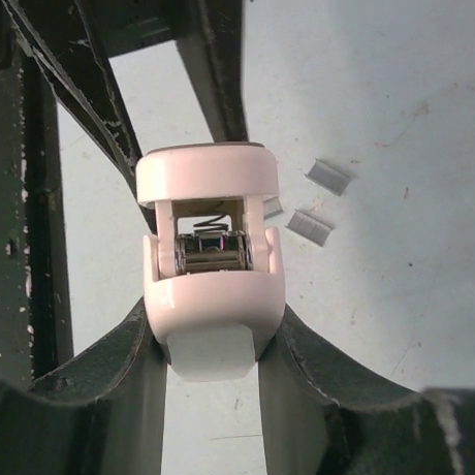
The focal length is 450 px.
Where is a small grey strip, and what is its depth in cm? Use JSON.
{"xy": [303, 225], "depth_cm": 28.5}
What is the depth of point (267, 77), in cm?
31.8
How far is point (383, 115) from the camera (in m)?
0.285
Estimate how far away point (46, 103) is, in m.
0.391
